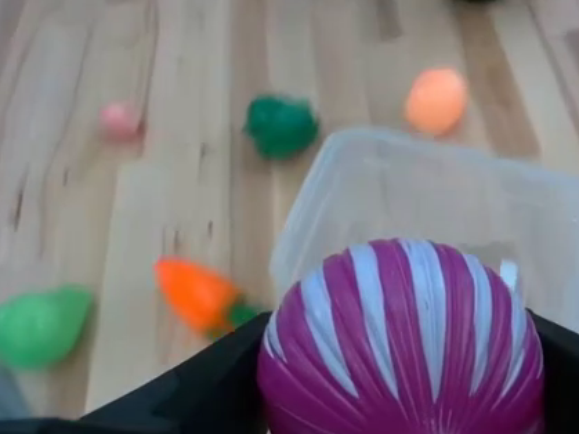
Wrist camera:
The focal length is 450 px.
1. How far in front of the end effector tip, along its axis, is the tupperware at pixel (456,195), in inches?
The tupperware at pixel (456,195): 9.8 inches.
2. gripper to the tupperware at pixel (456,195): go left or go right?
Easy: right.
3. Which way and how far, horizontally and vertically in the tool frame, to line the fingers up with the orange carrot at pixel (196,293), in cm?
In the tool frame, pointing the fingers straight at the orange carrot at pixel (196,293) calls for a shift of 10.9 centimeters to the left and 6.7 centimeters down.
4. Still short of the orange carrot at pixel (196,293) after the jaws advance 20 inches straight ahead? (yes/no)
No.
